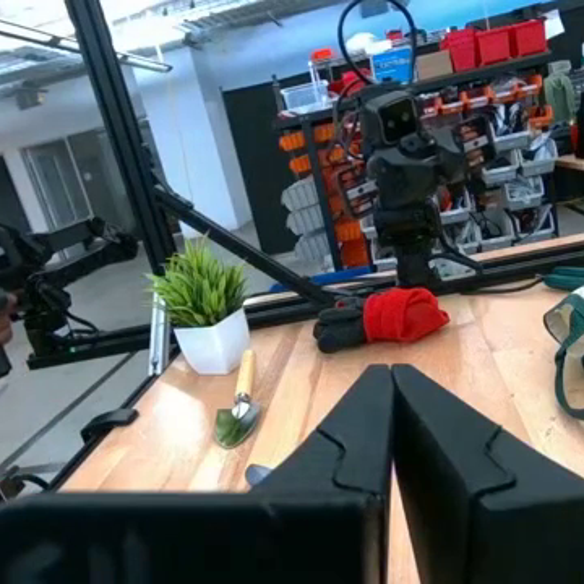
- Can you see if the small trowel is left of the fingertips?
- yep
